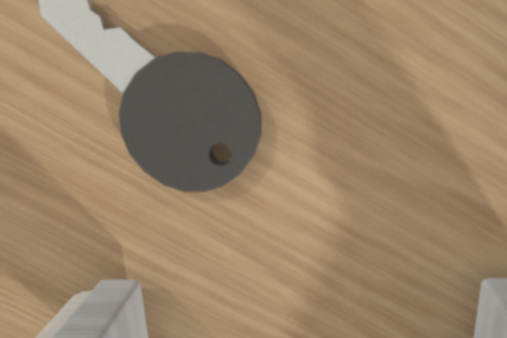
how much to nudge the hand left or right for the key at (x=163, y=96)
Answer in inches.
Left 1.0 inches
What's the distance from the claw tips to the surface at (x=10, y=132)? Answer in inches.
About 2.5 inches
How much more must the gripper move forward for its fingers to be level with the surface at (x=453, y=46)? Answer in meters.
About 0.005 meters
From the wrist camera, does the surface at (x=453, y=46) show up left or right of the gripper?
Right
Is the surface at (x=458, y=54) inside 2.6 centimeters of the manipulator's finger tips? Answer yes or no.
No
